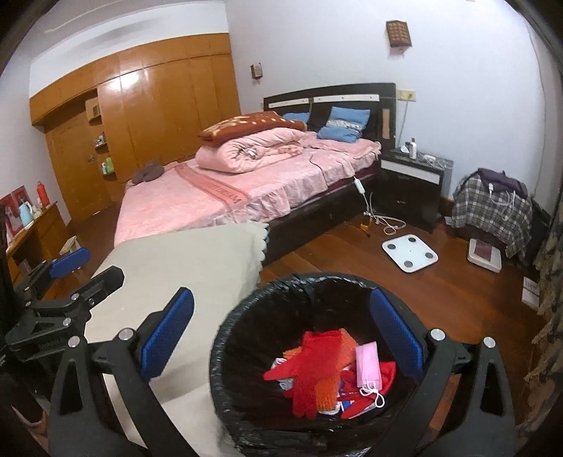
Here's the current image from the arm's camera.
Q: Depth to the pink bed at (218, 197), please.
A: I'd estimate 104.7 centimetres.
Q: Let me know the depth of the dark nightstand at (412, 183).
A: About 121.5 centimetres.
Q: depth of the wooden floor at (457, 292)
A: The depth is 80.0 centimetres.
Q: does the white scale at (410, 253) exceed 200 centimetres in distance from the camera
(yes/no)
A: no
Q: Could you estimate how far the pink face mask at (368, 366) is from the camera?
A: Roughly 28.3 centimetres.
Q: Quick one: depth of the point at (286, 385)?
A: The camera is 33.9 centimetres from the point at (286, 385).
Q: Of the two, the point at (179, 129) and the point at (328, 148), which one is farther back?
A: My answer is the point at (179, 129).
